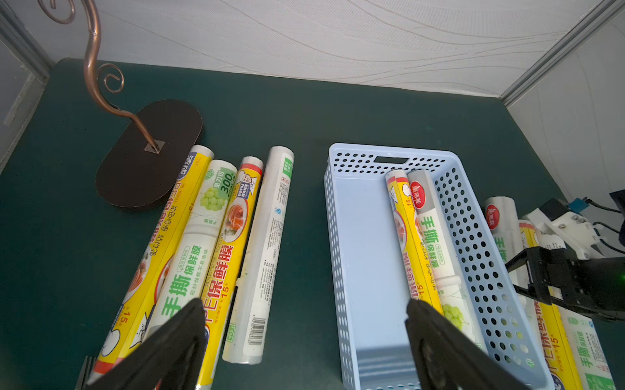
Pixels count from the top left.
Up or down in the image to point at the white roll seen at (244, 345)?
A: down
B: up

A

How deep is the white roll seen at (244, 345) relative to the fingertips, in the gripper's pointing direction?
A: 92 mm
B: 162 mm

A

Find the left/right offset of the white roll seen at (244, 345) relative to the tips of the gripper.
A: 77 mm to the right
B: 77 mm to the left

B

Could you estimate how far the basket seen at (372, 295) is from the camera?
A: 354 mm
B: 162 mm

A

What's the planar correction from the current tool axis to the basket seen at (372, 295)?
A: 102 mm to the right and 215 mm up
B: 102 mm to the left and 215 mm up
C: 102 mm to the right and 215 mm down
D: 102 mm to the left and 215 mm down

C

